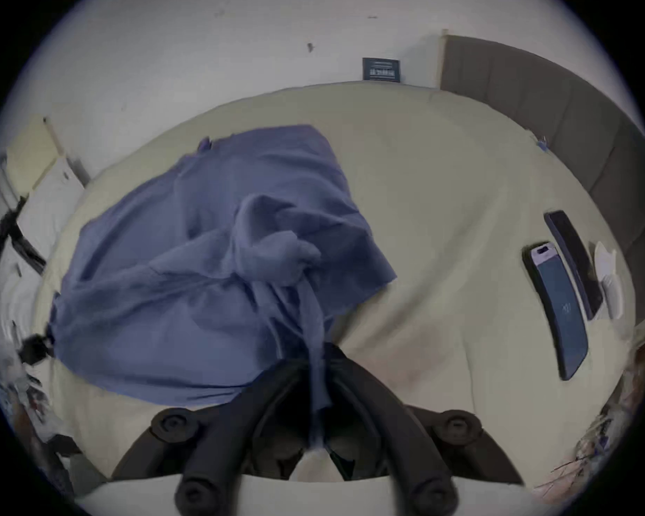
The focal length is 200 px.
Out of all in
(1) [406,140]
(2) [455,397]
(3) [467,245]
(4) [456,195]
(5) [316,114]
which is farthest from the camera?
(5) [316,114]

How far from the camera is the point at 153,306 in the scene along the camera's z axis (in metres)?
0.14

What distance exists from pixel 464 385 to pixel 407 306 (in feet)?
0.23

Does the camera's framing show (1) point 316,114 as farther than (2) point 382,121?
Yes

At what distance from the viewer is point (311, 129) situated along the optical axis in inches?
9.47

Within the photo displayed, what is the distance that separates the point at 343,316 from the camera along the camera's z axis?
0.406 feet

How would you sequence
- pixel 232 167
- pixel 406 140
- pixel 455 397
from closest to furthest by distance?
pixel 455 397
pixel 232 167
pixel 406 140

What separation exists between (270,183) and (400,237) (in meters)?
0.13

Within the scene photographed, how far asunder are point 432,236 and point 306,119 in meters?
0.31

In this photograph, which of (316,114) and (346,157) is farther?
(316,114)

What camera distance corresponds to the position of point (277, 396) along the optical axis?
0.201 feet

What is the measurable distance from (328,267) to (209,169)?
0.21 metres

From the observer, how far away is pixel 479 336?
0.10 meters

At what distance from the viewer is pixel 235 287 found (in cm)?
14.5

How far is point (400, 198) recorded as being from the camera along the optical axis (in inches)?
6.83

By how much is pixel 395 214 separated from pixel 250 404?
0.549ft

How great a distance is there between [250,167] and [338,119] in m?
0.20

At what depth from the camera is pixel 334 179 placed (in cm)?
18.5

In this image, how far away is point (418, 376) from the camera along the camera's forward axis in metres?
0.10

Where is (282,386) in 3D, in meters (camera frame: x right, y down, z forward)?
(-0.016, 0.051, 0.067)

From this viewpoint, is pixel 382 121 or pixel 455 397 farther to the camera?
pixel 382 121

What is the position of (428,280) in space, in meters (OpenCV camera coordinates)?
(0.077, 0.016, 0.130)

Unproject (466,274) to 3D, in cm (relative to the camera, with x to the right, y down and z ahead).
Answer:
(11.3, 1.3, 12.9)
